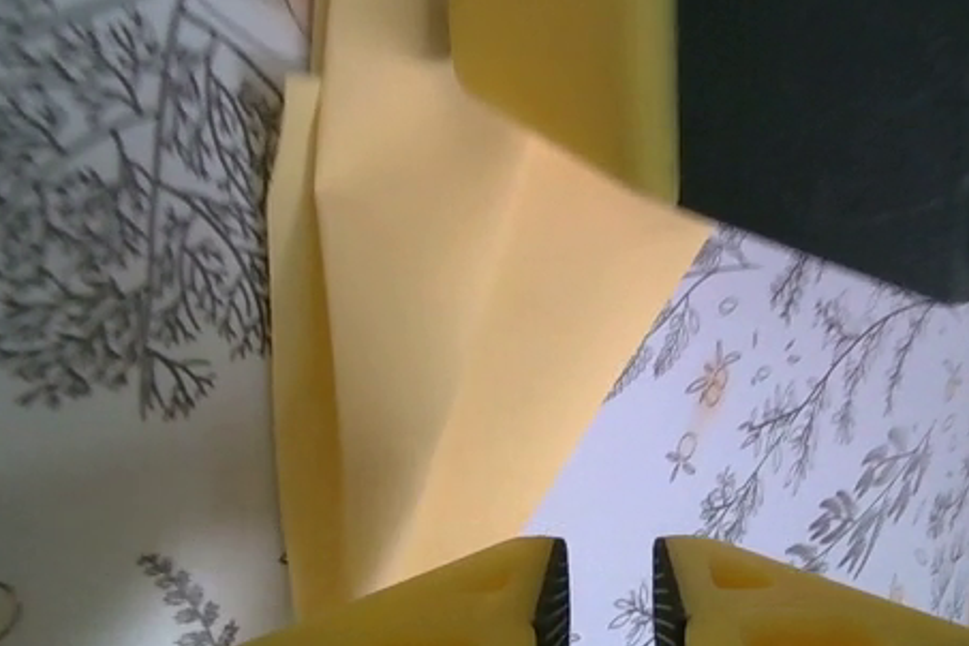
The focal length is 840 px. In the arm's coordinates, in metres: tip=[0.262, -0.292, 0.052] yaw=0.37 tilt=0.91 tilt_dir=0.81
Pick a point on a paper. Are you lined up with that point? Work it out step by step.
Paper: at (441, 289)
Going straight down, the gripper lands at: (408, 491)
Gap right in the image ≈ 0.006 m
Gap up in the image ≈ 0.028 m
Image right, in the arm's axes = (cos(yaw), sin(yaw)) = (cos(0.37), sin(0.37)) = (0.932, 0.362)
Image up, in the arm's axes = (-sin(yaw), cos(yaw)) = (-0.362, 0.932)
Move = gap right × image right + gap up × image up = 0.006 × (0.932, 0.362) + 0.028 × (-0.362, 0.932) = (-0.005, 0.028) m
New position = tip + move = (0.262, -0.292) + (-0.005, 0.028) = (0.257, -0.264) m
Distance to move = √((-0.005)² + 0.028²) = 0.028 m
Lined up (within 0.02 m)? 0.028 ≥ 0.02, so no
